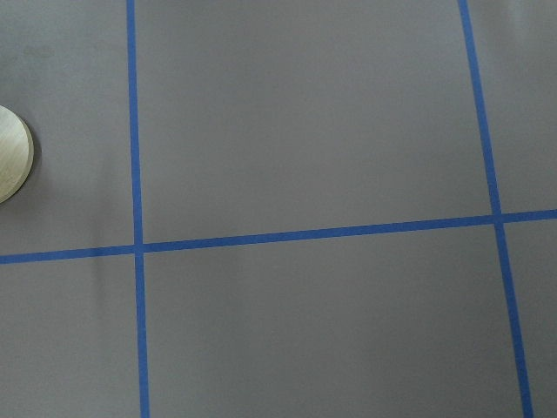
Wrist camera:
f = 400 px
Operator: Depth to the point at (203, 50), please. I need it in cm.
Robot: 48.7 cm.
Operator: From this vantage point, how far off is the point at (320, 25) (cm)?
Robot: 48.2 cm.
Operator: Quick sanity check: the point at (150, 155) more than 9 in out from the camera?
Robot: Yep.
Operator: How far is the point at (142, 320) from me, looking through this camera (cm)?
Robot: 44.9 cm.
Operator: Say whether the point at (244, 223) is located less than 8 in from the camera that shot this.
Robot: Nope.
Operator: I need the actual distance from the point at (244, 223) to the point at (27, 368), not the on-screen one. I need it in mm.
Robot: 291 mm.
